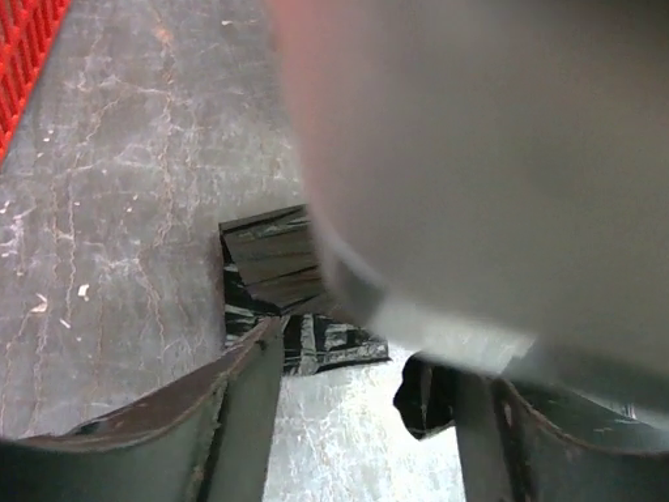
Q1. Does the camera see the spot at (213, 148) from a shorter distance than the spot at (21, 267)?
A. Yes B. No
A1. B

Q2. Tell me if the spot at (446, 394) is farther away than the spot at (141, 81).
A. No B. Yes
A2. A

Q3. More than 24 centimetres between the camera and the spot at (302, 364)?
A. Yes B. No
A3. A

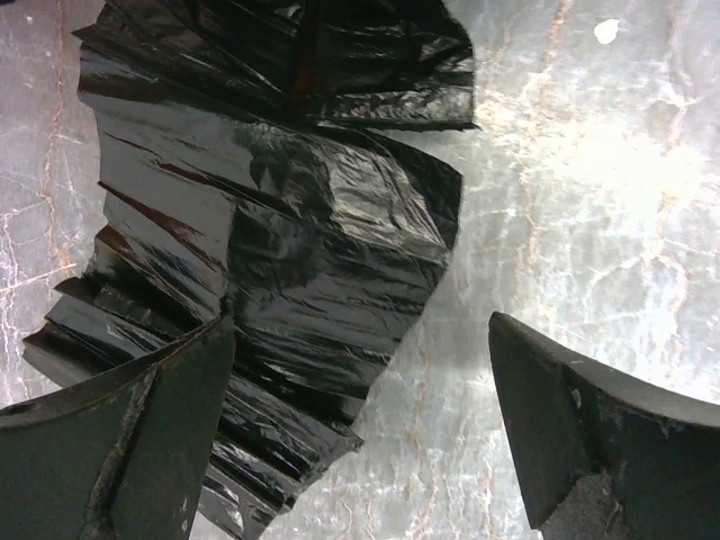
Q4. Does the camera see the spot at (381, 221) from a shorter distance than the spot at (144, 395)?
A. Yes B. No
A4. B

Q5. Tell me if the spot at (245, 484) is farther away than the spot at (185, 515).
A. No B. Yes
A5. B

Q6. More than 3 centimetres between the camera and the spot at (630, 471)?
A. No B. Yes
A6. B

